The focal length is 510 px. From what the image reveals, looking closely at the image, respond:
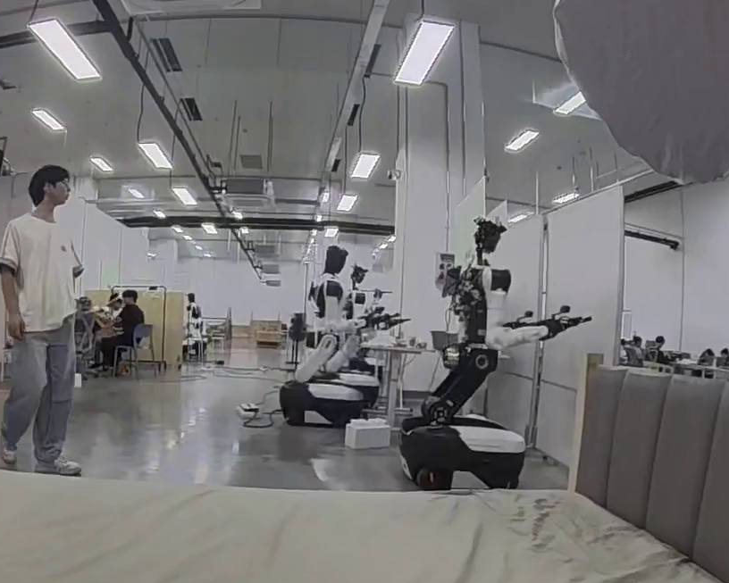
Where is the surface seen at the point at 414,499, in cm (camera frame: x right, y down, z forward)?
(13.2, 49.3, 115.2)

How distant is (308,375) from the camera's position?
4.36 metres

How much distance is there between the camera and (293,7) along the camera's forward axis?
20.752ft

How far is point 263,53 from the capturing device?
23.972 ft

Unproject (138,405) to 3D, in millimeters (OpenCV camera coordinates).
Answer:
(-2280, 1103, 4679)

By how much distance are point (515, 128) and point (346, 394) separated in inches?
265.75

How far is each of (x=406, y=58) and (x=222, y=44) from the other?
3729 millimetres

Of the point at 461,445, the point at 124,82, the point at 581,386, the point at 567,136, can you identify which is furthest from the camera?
the point at 567,136

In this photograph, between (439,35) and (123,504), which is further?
(439,35)

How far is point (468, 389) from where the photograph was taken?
284.3 centimetres

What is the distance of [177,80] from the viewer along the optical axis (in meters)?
7.87

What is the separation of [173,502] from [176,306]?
690.4 centimetres

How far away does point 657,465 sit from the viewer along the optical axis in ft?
3.13

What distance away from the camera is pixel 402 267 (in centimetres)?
665.2

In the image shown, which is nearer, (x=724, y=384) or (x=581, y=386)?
(x=724, y=384)

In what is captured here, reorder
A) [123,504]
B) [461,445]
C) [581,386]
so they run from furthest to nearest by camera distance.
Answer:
[461,445], [581,386], [123,504]

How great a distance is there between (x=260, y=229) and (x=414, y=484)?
20.852 feet

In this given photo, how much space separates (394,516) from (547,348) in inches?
112.66

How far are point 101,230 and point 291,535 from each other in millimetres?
7827

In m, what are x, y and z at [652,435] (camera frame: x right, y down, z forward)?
(0.647, 0.281, 0.990)

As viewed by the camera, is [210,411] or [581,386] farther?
[210,411]

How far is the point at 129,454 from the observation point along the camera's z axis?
294.7cm

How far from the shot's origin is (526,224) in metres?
4.01
